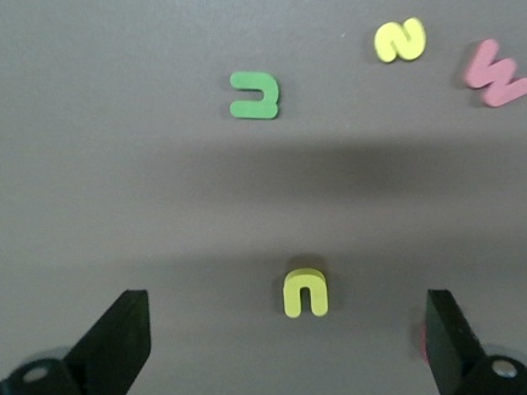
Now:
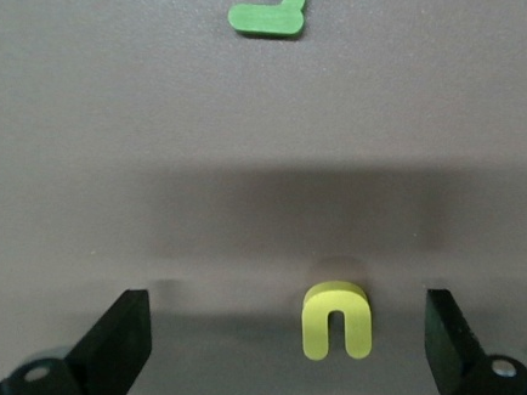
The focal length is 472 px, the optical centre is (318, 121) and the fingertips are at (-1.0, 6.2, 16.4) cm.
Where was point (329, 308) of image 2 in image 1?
[300, 285]
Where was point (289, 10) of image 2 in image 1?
[268, 103]
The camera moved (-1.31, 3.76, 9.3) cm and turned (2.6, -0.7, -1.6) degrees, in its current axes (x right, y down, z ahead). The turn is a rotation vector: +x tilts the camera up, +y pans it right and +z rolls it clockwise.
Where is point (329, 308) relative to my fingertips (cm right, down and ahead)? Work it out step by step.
In image 1: (300, 285)
Lens distortion: small
Without the rotation = (300, 285) rotated by (-2.6, 0.7, 1.6) degrees = (301, 309)
Disparity in x = 301 - 329 = -28 px
Pixels from centre = 301 - 318 = -17 px
Depth = (focal length · move right - pixels from centre · move ahead) / disparity = (472 · (-1.31) - (-17) · 9.3) / (-28) = (-618.32 - (-158.1)) / (-28) = -460.22 / (-28) = 16.4 cm
Right of the camera = (x - centre x) · depth / focal length = (329 - 318) · 16.4 / 472 = 0.4 cm
Down from the camera = (y - centre y) · depth / focal length = (308 - 121) · 16.4 / 472 = 6.5 cm
From the fingertips = (right, down, depth) - fingertips = (0.4, 6.5, 16.4) - (-1.0, 6.2, 16.4) = (1.4, 0.3, 0.0) cm
Is that point where the fingertips would close? yes
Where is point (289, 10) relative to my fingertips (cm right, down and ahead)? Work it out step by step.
In image 1: (268, 103)
Lens distortion: small
Without the rotation = (268, 103) rotated by (-2.6, 0.7, 1.6) degrees = (274, 123)
Disparity in y = 123 - 10 = 113 px
Pixels from centre = 123 - 121 = 2 px
Depth = (focal length · move down - pixels from centre · move ahead) / disparity = (472 · 3.76 - 2 · 9.3) / 113 = (1774.72 - 18.6) / 113 = 1756.12 / 113 = 15.5 cm
Right of the camera = (x - centre x) · depth / focal length = (289 - 318) · 15.5 / 472 = -1.0 cm
Down from the camera = (y - centre y) · depth / focal length = (10 - 121) · 15.5 / 472 = -3.6 cm
From the fingertips = (right, down, depth) - fingertips = (-1.0, -3.6, 15.5) - (-1.0, 6.2, 16.4) = (0.0, -9.8, -0.9) cm
Is that point where the fingertips would close? no
